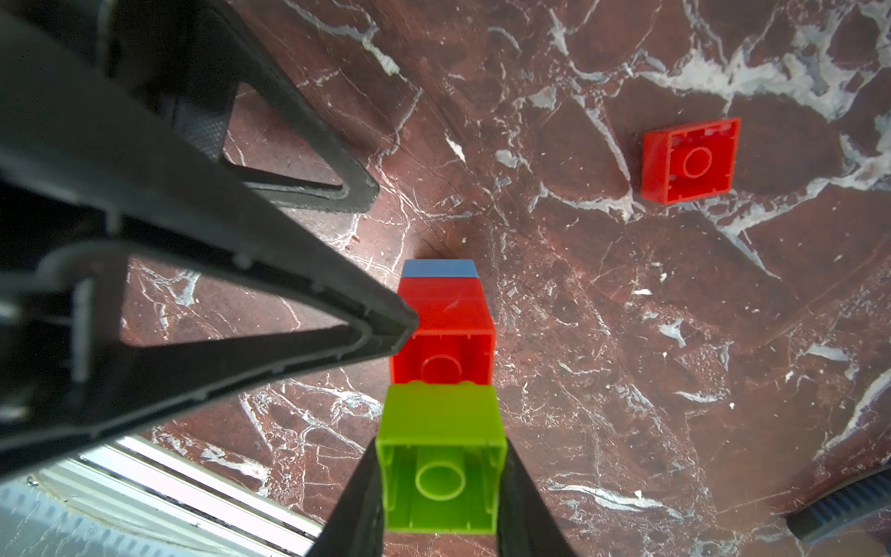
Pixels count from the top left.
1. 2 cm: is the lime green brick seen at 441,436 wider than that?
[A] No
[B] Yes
B
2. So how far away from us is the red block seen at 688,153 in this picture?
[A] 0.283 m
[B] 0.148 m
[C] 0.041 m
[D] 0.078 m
B
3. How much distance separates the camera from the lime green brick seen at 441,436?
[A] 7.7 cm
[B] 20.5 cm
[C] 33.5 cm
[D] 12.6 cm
A
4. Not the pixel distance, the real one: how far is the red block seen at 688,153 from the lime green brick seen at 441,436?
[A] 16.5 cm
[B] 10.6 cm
A
